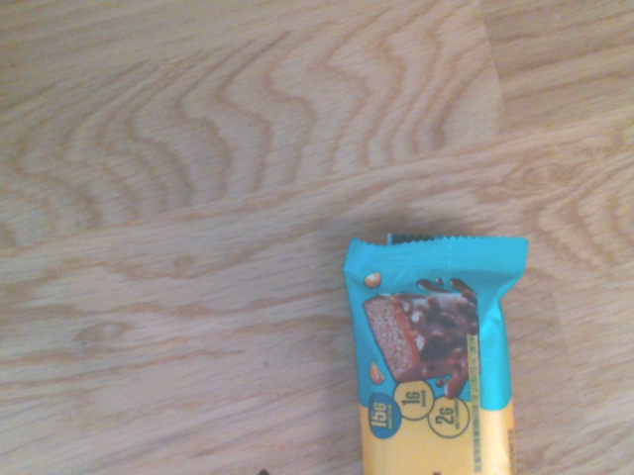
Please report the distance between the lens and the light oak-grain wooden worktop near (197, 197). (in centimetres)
Roughly 19.2 cm.

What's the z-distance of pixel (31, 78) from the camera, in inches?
Pixel (31, 78) sits about 7.7 in away.

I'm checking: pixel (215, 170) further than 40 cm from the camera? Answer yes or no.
No.

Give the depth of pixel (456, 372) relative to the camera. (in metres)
Roughly 0.170 m.

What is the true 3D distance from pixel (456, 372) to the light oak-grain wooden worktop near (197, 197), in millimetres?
Best guess: 95 mm.

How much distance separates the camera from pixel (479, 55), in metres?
I'd say 0.198 m.

